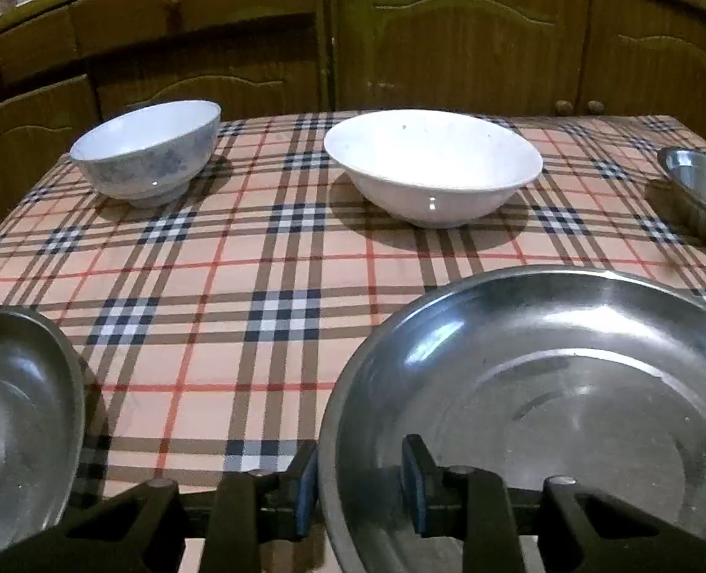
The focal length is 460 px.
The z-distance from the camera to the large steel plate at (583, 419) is 18.7 cm.
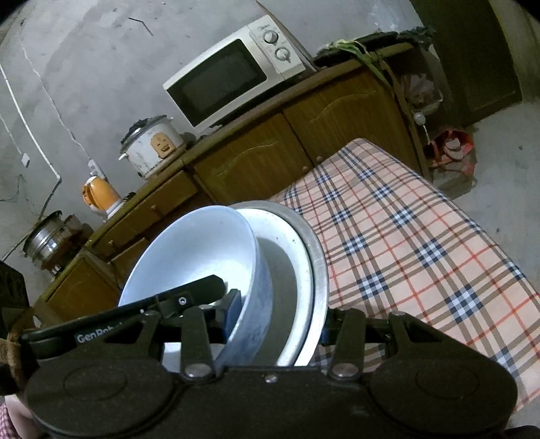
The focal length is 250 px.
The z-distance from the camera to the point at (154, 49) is 96.7 cm.
